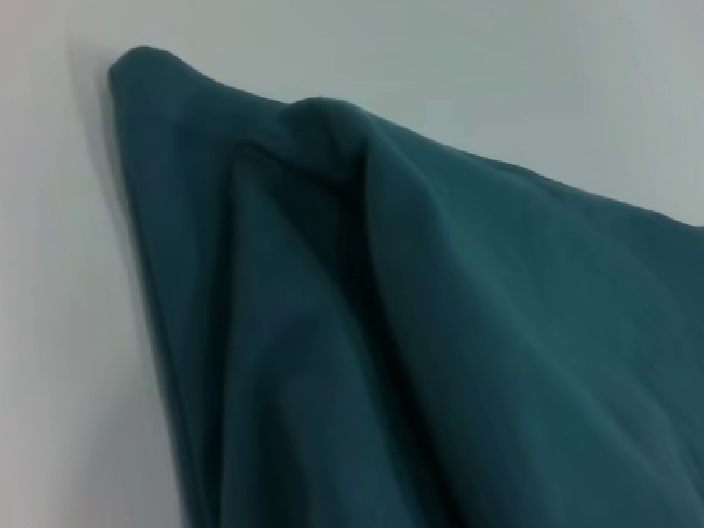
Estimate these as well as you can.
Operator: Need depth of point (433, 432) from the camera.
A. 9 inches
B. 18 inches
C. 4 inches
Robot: A
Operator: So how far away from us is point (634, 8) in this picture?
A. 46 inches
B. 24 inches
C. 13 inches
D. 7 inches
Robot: B
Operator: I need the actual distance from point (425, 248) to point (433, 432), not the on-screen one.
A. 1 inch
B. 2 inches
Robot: B
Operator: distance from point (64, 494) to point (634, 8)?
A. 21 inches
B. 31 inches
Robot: A
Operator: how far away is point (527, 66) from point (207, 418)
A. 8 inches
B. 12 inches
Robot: B
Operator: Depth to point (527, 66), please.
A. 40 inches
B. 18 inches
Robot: B
